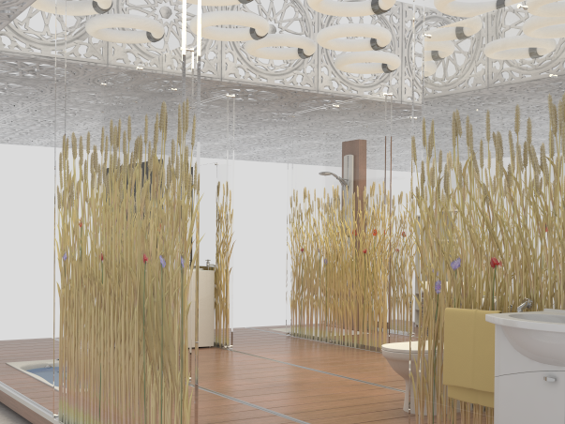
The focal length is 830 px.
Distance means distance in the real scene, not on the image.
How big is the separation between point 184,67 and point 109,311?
1.40m

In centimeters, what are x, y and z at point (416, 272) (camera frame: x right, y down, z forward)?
(67, 30, 413)

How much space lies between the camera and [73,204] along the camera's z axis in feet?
15.6

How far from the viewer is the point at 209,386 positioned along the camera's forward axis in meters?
6.28

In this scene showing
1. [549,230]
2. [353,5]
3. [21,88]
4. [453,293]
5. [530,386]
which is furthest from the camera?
[21,88]

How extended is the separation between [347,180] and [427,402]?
496 cm

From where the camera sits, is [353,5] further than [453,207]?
Yes

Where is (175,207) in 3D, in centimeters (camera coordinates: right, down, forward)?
(-46, -2, 359)

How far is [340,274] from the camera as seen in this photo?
349 inches

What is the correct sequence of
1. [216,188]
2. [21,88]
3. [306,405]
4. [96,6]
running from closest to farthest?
1. [96,6]
2. [306,405]
3. [216,188]
4. [21,88]

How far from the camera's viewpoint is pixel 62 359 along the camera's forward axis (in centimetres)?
489

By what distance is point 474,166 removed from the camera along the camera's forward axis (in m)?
3.82

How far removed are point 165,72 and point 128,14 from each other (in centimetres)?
56

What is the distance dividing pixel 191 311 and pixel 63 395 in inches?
66.1

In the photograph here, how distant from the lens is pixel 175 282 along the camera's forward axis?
358cm

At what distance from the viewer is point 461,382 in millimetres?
3679

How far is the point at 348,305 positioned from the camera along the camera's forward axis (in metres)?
8.75

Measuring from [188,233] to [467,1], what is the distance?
168cm

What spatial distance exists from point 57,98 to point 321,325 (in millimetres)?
4866

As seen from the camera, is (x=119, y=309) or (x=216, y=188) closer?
(x=119, y=309)

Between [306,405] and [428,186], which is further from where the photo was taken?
[306,405]

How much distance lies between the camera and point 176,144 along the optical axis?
3601mm

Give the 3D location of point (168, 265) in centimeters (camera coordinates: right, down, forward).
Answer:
(-50, 23, 365)
